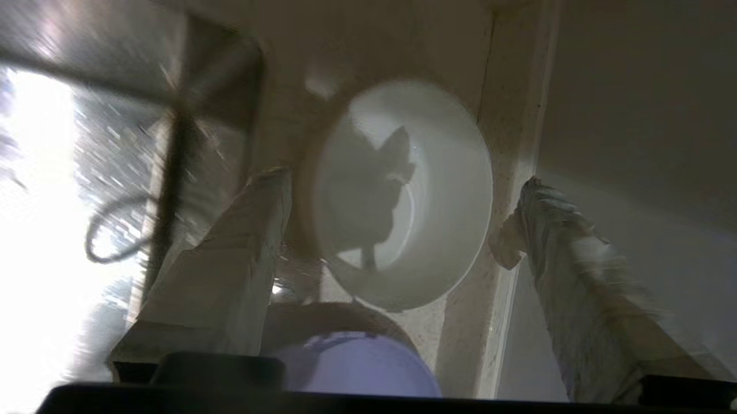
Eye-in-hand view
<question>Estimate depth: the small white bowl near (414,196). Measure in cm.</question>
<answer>25.8 centimetres</answer>
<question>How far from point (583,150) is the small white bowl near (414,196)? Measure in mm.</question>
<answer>118 millimetres</answer>
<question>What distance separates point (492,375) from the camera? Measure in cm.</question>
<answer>27.5 centimetres</answer>
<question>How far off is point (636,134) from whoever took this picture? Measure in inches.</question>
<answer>9.0 inches</answer>
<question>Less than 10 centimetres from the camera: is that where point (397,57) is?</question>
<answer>no</answer>
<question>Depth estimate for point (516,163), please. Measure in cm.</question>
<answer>27.5 centimetres</answer>
